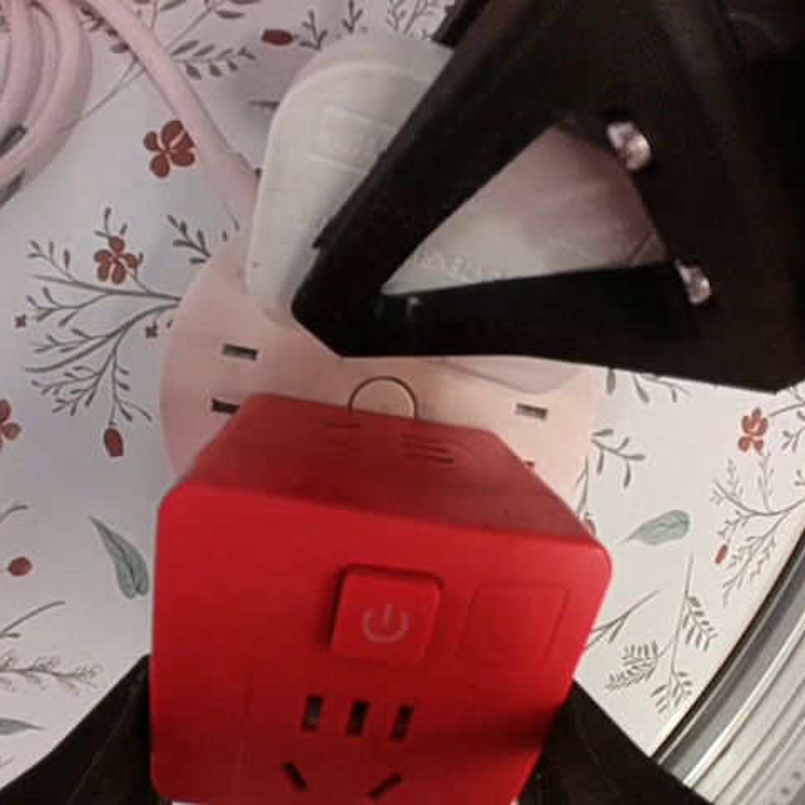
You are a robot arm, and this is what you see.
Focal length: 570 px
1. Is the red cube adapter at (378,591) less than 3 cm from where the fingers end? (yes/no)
no
